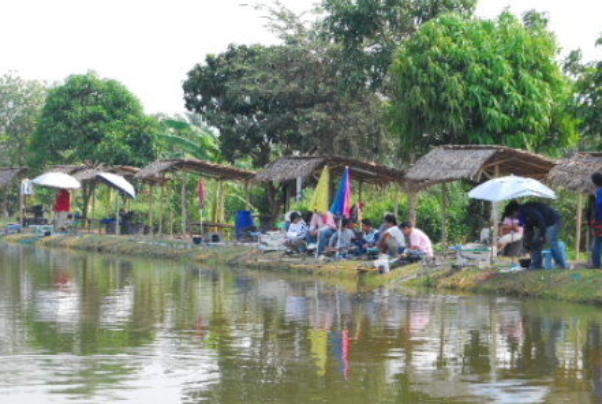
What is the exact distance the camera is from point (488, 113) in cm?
3097

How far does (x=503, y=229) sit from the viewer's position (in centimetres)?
2403

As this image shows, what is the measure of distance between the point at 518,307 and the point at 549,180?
719cm

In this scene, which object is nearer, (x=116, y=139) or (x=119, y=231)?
(x=119, y=231)

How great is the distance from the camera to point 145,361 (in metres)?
10.9

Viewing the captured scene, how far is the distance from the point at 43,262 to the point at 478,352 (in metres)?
19.2

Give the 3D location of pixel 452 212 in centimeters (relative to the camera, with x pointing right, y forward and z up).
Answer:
(475, 3605, -32)

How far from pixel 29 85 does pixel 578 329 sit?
195 feet

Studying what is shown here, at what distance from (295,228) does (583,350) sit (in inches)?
648

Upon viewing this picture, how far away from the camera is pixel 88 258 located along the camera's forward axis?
1266 inches

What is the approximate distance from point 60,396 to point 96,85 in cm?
4453

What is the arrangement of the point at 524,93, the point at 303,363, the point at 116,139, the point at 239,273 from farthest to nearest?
the point at 116,139, the point at 524,93, the point at 239,273, the point at 303,363

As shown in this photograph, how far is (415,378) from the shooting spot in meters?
9.94

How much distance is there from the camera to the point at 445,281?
21.2m

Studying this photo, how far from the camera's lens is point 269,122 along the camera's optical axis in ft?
133

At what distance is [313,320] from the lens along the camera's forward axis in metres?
15.0

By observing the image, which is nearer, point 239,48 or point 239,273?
point 239,273

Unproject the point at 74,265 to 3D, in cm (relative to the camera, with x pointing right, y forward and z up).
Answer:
(-552, 2823, -155)

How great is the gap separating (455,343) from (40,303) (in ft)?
23.3

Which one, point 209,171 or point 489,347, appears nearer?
point 489,347

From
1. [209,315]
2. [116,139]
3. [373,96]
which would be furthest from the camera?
[116,139]

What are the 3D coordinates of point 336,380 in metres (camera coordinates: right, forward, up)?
(0.30, 9.82, -1.52)

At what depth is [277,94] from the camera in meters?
40.0
